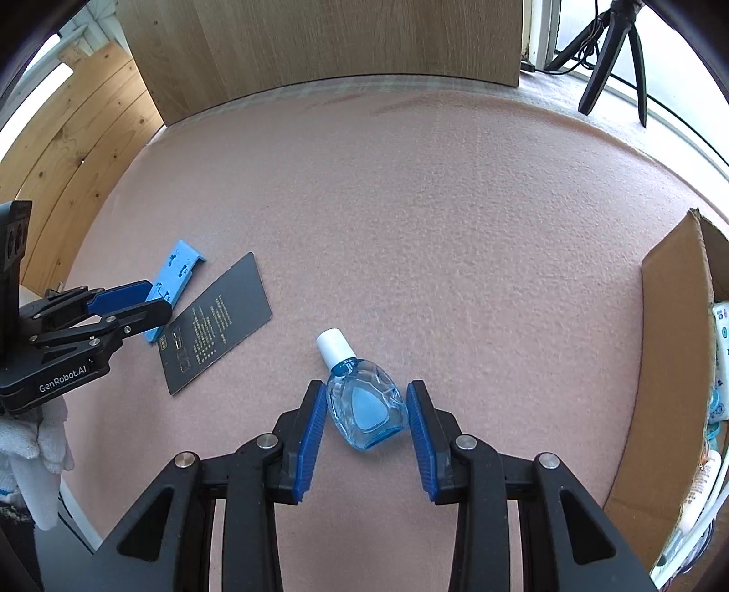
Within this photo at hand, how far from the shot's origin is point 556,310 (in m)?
0.12

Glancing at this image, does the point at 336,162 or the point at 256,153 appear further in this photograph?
the point at 256,153

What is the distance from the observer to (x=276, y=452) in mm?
73

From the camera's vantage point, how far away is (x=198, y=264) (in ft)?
0.58

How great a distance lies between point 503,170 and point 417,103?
4.30 inches

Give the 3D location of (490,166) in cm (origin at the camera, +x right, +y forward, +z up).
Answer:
(8.5, 15.9, 10.2)

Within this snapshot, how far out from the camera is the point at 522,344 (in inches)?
4.84

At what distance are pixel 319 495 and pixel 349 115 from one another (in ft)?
0.92

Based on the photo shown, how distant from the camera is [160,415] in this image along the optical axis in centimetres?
14.7

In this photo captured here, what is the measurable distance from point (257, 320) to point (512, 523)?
17.6 centimetres

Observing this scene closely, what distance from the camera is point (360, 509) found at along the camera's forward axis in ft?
0.37

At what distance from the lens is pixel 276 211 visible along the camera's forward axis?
178 mm

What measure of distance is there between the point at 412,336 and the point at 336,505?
0.304 feet

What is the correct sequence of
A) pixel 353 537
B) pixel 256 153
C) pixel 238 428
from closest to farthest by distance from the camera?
1. pixel 353 537
2. pixel 238 428
3. pixel 256 153

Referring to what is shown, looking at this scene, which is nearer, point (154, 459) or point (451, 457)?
point (451, 457)

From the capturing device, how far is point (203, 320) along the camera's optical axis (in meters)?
0.16

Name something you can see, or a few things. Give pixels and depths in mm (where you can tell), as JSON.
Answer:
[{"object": "clear blue dropper bottle", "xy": [365, 410]}, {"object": "stand", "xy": [176, 269], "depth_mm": 172}, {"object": "open cardboard box", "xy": [670, 364]}]

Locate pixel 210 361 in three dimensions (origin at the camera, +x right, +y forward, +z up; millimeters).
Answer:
(-95, 152, -28)
